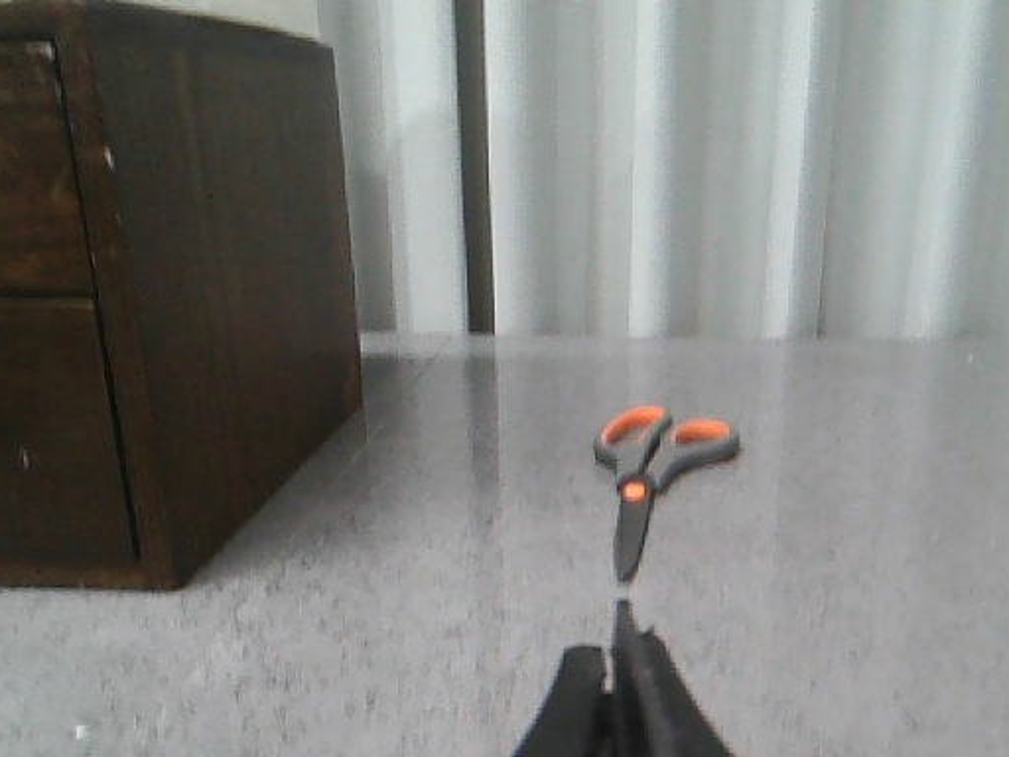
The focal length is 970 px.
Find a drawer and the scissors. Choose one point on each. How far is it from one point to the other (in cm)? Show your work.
Drawer: at (30, 237), depth ≈ 33.3 cm
Scissors: at (635, 448), depth ≈ 51.6 cm
Gap across the image ≈ 22.4 cm
Depth gap = 51.6 - 33.3 = 18.3 cm
Distance = √(gap across the image² + depth gap²) = √(22.4² + 18.3²) = 28.9 cm
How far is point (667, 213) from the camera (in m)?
0.759
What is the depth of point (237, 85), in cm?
41.9
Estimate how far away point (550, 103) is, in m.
0.745
